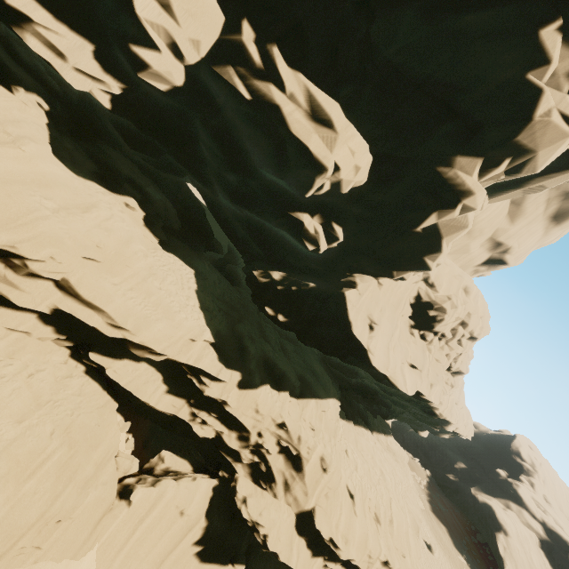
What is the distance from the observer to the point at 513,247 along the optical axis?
26766mm

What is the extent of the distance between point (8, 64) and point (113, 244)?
6547 millimetres

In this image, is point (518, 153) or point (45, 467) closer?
point (45, 467)

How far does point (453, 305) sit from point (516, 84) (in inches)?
506

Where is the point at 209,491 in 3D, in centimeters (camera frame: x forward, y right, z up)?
(1355, -358, -984)

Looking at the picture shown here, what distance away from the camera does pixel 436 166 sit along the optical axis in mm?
13062

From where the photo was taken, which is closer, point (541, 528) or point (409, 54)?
point (409, 54)

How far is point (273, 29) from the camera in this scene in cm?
1069

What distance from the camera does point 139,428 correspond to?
16047 millimetres

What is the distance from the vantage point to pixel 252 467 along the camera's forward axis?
1502cm

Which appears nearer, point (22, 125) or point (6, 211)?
point (6, 211)

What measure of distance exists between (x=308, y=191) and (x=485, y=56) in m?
8.32

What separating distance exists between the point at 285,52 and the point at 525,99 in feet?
31.0

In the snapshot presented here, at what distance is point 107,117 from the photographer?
43.9 ft

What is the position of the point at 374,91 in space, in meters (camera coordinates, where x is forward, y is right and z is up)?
(12.41, 3.94, 8.43)

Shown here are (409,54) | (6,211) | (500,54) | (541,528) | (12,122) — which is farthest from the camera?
(541,528)

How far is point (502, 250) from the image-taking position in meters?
27.1

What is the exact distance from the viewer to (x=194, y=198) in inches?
826

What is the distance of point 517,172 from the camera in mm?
13789

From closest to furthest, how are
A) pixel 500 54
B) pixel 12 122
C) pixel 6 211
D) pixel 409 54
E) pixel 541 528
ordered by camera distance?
pixel 6 211 < pixel 12 122 < pixel 500 54 < pixel 409 54 < pixel 541 528

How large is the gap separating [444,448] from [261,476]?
64590 millimetres

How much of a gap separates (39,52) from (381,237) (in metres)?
15.7

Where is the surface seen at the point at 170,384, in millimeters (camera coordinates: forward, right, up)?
(13500, -5421, -4746)
